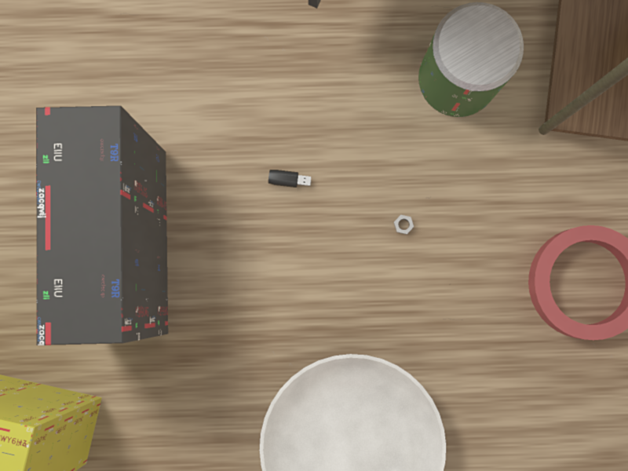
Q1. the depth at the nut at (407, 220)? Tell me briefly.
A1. Estimated at 812 mm.

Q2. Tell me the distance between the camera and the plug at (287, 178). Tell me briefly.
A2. About 812 mm from the camera.

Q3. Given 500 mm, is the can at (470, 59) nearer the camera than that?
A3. No.

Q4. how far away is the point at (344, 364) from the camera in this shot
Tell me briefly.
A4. Around 782 mm.

